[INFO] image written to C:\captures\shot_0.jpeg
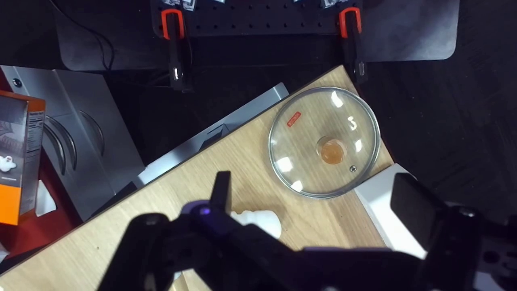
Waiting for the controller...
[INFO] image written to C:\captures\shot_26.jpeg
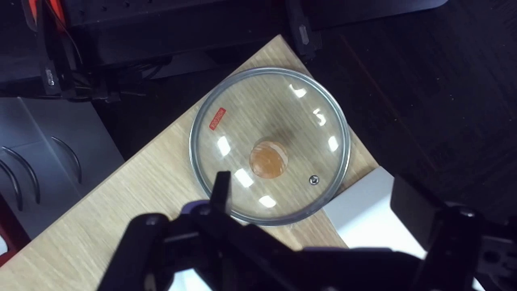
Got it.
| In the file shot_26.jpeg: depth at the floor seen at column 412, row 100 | 1.163 m. |
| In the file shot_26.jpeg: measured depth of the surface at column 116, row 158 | 1.075 m. |
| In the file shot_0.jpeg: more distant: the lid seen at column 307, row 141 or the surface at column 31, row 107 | The surface at column 31, row 107. |
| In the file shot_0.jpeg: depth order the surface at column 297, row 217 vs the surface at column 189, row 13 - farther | The surface at column 297, row 217. |
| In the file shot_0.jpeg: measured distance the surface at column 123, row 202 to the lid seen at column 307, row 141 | 0.304 m. |
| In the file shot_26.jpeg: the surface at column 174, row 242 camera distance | 0.110 m. |
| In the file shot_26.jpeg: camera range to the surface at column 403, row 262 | 0.092 m. |
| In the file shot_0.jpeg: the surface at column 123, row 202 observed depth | 0.465 m. |
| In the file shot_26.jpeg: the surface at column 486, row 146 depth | 1.182 m. |
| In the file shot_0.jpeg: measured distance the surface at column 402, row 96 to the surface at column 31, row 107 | 1.339 m. |
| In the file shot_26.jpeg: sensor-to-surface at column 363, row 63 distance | 1.147 m. |
